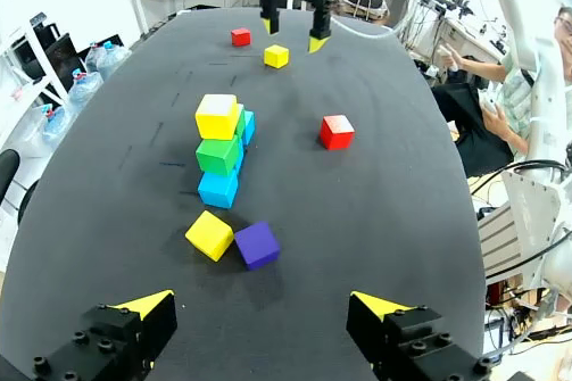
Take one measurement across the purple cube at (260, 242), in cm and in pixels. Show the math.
Actual size ≈ 3.0 cm
Edges: (241, 252), (273, 237)
Apparent size = √((273 − 241)² + (252 − 237)²) = 35 px
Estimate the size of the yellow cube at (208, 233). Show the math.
Actual size ≈ 3.6 cm
Edges: (194, 223), (227, 247)
Apparent size = √((227 − 194)² + (247 − 223)²) = 41 px
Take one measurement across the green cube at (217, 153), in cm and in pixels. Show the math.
Actual size ≈ 3.1 cm
Edges: (217, 140), (217, 173)
Apparent size = 173 − 140 = 33 px
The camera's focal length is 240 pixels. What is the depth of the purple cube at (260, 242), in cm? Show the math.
Depth = focal length × actual size ÷ apparent size = 240 × 3.0 ÷ 35 = 20.6 cm
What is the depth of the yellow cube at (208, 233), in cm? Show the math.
Depth = focal length × actual size ÷ apparent size = 240 × 3.6 ÷ 41 = 21.1 cm
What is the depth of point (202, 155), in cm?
20.7
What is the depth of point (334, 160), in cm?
27.4
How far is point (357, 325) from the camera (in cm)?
9.0
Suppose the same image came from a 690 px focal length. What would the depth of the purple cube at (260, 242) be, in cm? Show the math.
Depth = focal length × actual size ÷ apparent size = 690 × 3.0 ÷ 35 = 59.1 cm
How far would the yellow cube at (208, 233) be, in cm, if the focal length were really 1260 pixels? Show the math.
Depth = focal length × actual size ÷ apparent size = 1260 × 3.6 ÷ 41 = 110.6 cm
